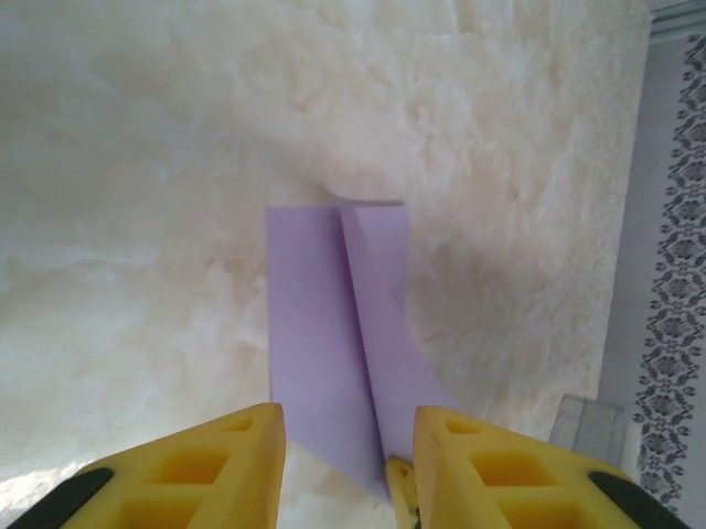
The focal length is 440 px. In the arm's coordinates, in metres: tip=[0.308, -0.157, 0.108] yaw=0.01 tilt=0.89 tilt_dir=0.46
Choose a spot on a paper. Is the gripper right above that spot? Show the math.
Paper: pixel (351, 379)
Going straight down, the gripper lands at: (155, 343)
Error right in the image ≈ 0.106 m
Error up in the image ≈ -0.043 m
Image right, in the arm's axes = (cos(yaw), sin(yaw)) = (cos(0.01), sin(0.01)) = (1.000, 0.010)
Image up, in the arm's axes = (-sin(yaw), cos(yaw)) = (-0.010, 1.000)
Move = error right × image right + error up × image up = 0.106 × (1.000, 0.010) + (-0.043) × (-0.010, 1.000) = (0.106, -0.042) m
Target = tip + move = (0.308, -0.157) + (0.106, -0.042) = (0.414, -0.199) m
Distance to move = √(0.106² + (-0.042)²) = 0.114 m
Lined up (within 0.02 m)? 0.114 ≥ 0.02, so no
